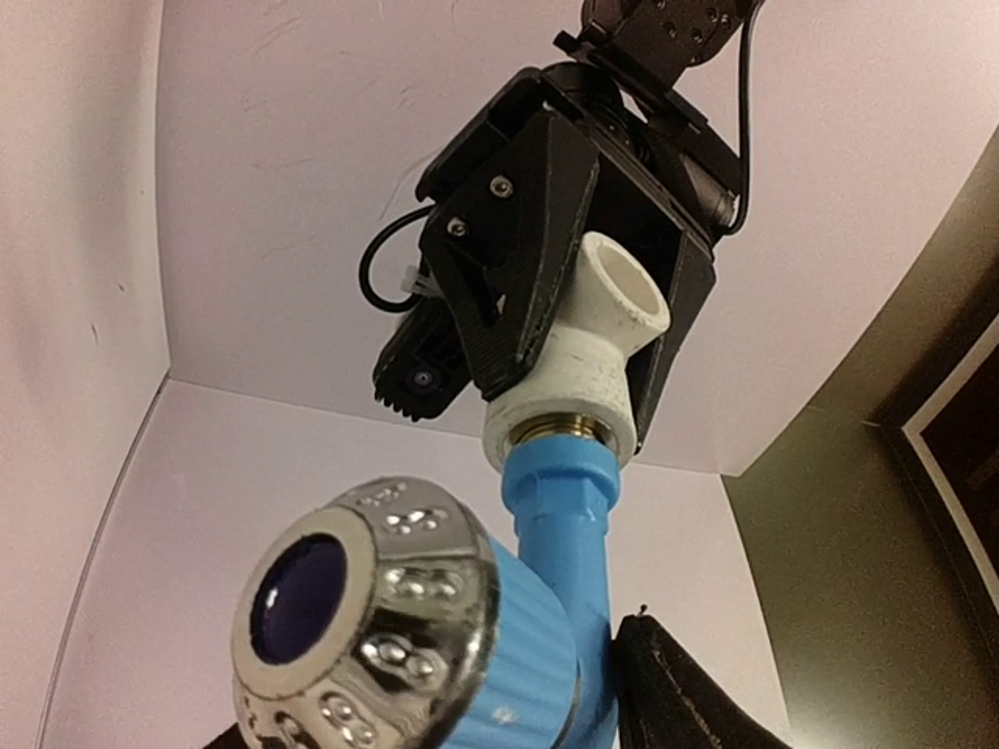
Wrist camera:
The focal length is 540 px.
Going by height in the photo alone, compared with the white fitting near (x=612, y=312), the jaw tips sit lower.
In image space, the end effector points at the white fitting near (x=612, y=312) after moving up.
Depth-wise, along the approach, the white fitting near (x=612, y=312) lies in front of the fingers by 62 millimetres.
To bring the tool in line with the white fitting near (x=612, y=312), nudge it right.
